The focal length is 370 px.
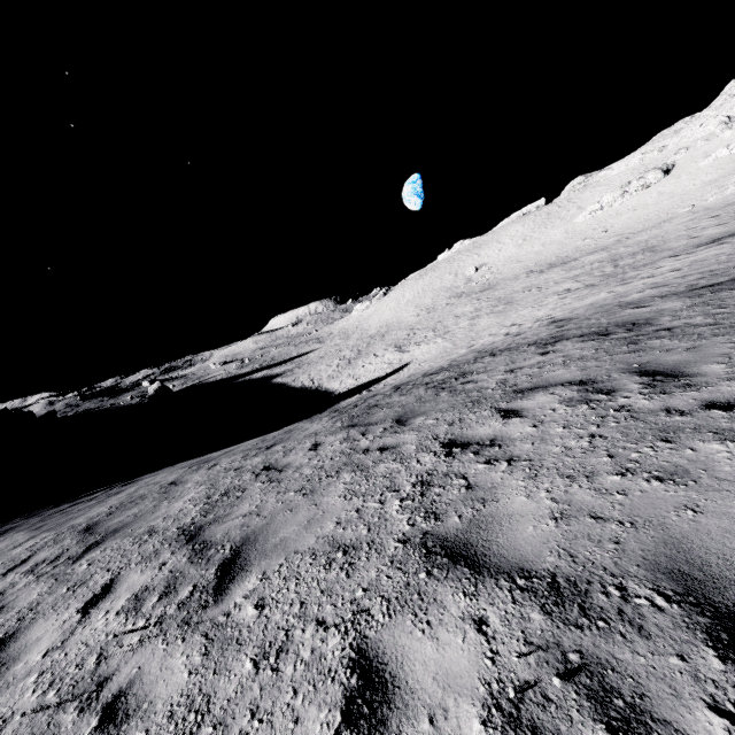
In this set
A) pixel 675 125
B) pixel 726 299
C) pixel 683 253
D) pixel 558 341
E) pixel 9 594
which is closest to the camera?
pixel 9 594

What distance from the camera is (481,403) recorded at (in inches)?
254

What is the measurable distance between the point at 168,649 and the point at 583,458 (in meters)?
4.08

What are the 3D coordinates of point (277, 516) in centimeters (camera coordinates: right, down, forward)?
(-119, 197, 487)

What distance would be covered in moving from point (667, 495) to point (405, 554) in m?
2.05

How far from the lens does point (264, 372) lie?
3088 inches

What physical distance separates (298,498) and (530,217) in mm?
82008

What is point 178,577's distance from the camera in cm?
418

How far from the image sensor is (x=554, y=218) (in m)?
66.2

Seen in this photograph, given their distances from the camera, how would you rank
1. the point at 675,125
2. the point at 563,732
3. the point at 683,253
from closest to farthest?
1. the point at 563,732
2. the point at 683,253
3. the point at 675,125

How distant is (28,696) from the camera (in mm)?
3166

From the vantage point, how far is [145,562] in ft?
16.1

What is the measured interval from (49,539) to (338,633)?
28.3 ft

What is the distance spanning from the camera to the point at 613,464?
3.32 meters

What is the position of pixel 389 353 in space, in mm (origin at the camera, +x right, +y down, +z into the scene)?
(2866, -1837, 47031)

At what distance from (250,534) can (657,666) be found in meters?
4.07

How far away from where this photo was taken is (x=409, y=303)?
75.4 m

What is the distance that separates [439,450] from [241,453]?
748 cm

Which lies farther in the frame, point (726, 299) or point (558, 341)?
point (558, 341)

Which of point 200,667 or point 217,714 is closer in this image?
point 217,714

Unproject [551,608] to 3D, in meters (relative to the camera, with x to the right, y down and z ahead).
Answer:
(1.09, 1.42, 2.17)

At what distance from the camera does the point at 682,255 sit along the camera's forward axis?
66.1 ft

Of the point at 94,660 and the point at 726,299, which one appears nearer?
the point at 94,660
